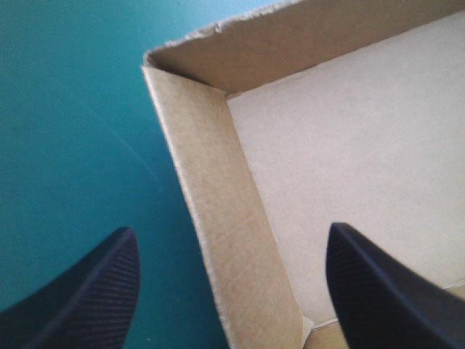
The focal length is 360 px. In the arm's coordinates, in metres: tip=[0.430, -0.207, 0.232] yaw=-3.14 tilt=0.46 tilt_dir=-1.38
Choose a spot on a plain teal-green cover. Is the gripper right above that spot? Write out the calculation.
Plain teal-green cover: at (88, 171)
Where the gripper would land: (251, 216)
Error right in the image ≈ -0.130 m
Error up in the image ≈ 0.038 m
Image right, in the arm's axes = (cos(yaw), sin(yaw)) = (cos(-3.14), sin(-3.14)) = (-1.000, -0.002)
Image up, in the arm's axes = (-sin(yaw), cos(yaw)) = (0.002, -1.000)
Move = error right × image right + error up × image up = -0.130 × (-1.000, -0.002) + 0.038 × (0.002, -1.000) = (0.130, -0.038) m
Goal = tip + move = (0.430, -0.207) + (0.130, -0.038) = (0.560, -0.245) m
Length of the move = √(0.130² + (-0.038)²) = 0.135 m
Lined up (within 0.02 m)? 0.135 ≥ 0.02, so no
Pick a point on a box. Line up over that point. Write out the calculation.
Box: at (310, 114)
Where the gripper would land: (251, 216)
Error right in the image ≈ 0.047 m
Error up in the image ≈ 0.074 m
Image right, in the arm's axes = (cos(yaw), sin(yaw)) = (cos(-3.14), sin(-3.14)) = (-1.000, -0.002)
Image up, in the arm's axes = (-sin(yaw), cos(yaw)) = (0.002, -1.000)
Move = error right × image right + error up × image up = 0.047 × (-1.000, -0.002) + 0.074 × (0.002, -1.000) = (-0.047, -0.074) m
Goal = tip + move = (0.430, -0.207) + (-0.047, -0.074) = (0.383, -0.281) m
Length of the move = √((-0.047)² + (-0.074)²) = 0.088 m
Already lined up (within 0.02 m)? 0.088 ≥ 0.02, so no
